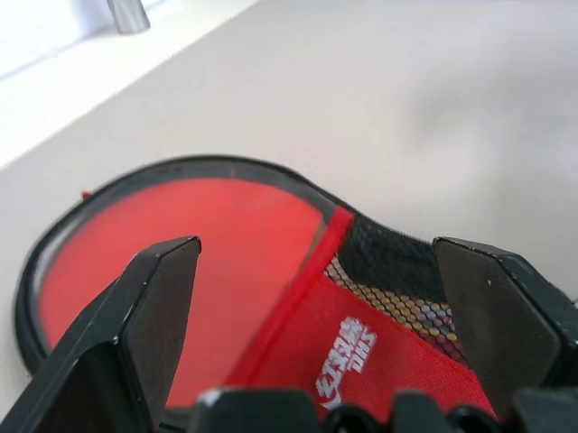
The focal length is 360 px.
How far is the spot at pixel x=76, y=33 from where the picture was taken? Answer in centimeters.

51.0

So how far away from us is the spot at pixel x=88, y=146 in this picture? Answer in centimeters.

31.4

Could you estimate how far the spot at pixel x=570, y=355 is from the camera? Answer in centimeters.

5.8

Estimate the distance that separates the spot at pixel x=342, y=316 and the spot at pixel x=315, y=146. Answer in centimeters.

15.5

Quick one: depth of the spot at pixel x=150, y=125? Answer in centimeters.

32.7

